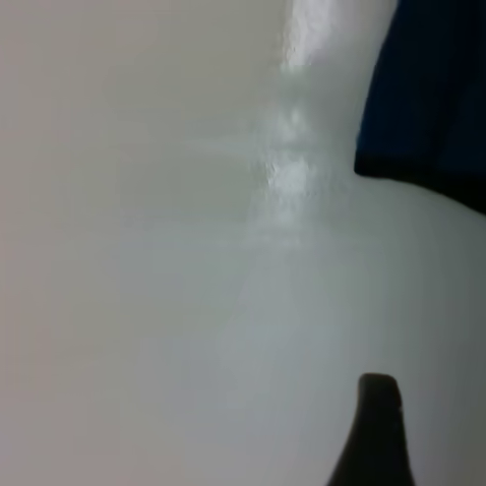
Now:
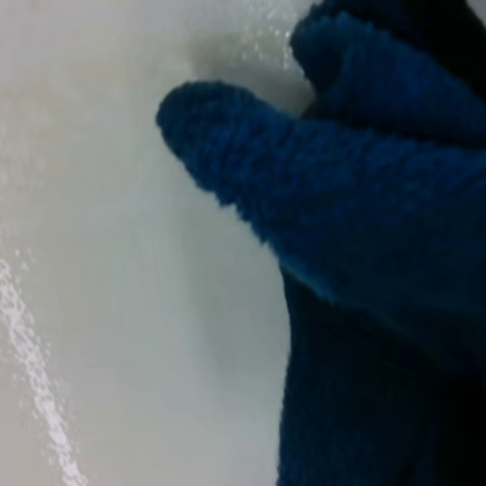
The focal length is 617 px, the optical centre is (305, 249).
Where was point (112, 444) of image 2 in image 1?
[334, 55]
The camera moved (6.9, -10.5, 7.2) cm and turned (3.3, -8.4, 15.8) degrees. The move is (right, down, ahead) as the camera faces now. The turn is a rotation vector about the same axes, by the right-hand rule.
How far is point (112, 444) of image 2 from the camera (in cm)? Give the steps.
Same point in image 1: (334, 55)
Lens distortion: small
With the camera's turn undone = (334, 55) rotated by (-3.3, 8.4, -15.8) degrees = (374, 78)
Shift in y = 78 - 444 = -366 px
Pixels from centre = 78 - 249 = -171 px
Depth = (focal length * move down - pixels from centre * move ahead) / shift = (617 * (-10.5) - (-171) * 7.2) / (-366) = (-6478.5 - (-1231.2)) / (-366) = -5247.3 / (-366) = 14.3 cm
